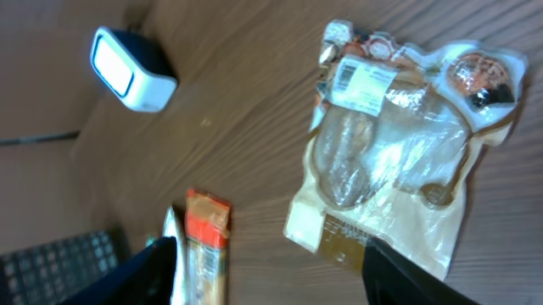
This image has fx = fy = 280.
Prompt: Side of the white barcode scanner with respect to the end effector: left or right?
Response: left

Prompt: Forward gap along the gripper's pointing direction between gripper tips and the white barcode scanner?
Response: roughly 36.6 centimeters

